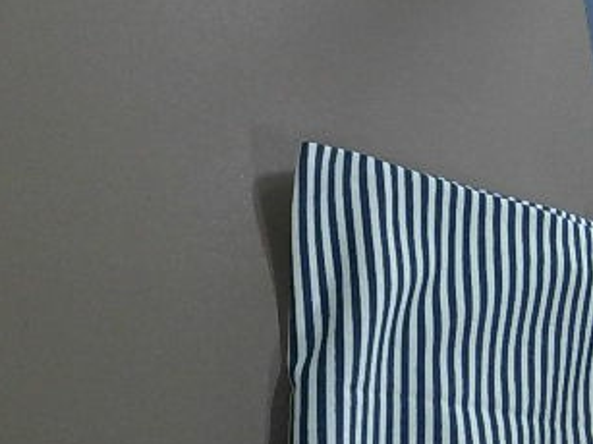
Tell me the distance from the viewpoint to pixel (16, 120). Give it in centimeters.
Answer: 29.8 centimeters
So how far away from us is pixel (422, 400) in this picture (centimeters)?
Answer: 33.5 centimeters
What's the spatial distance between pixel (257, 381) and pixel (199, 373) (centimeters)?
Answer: 2.1 centimeters
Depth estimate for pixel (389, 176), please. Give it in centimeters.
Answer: 35.3 centimeters
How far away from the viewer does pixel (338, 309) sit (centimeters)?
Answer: 33.0 centimeters
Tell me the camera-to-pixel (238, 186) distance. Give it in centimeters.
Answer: 32.9 centimeters
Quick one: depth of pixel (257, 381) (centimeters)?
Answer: 31.1 centimeters
